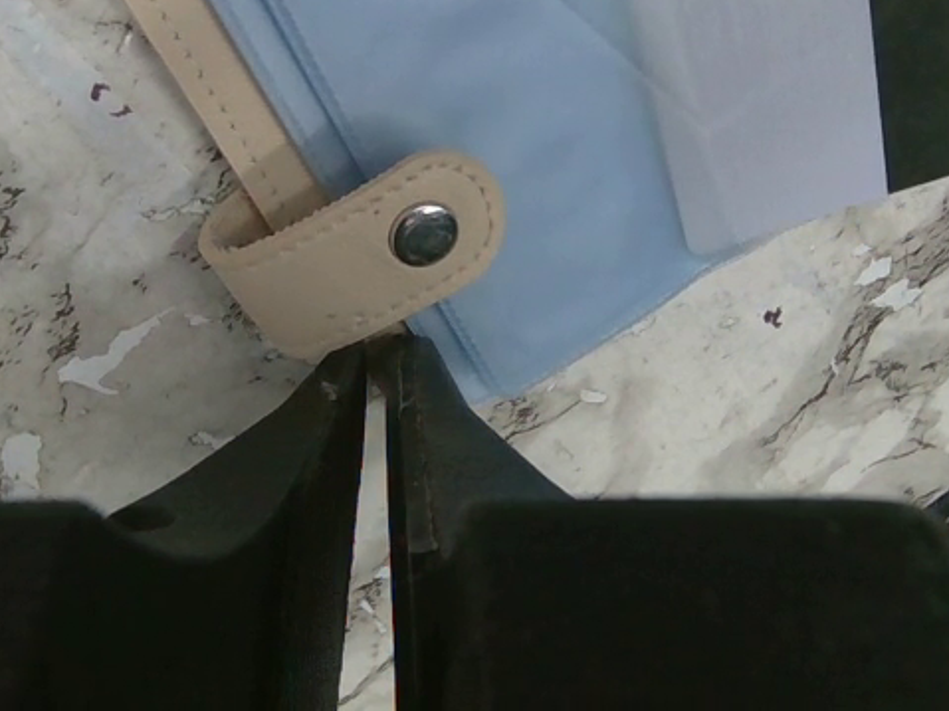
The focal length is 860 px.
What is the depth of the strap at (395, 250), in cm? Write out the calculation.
Real span: about 3.9 cm
Opposite edges: (227, 284), (503, 230)
Apparent span = sqrt((503 - 227)^2 + (284 - 230)^2) = 281 px
Distance from the camera = focal length * real span / apparent span = 860 * 3.9 / 281 = 11.9 cm
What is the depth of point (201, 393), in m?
0.146
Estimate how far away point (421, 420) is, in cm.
10.2
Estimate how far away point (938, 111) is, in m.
0.142
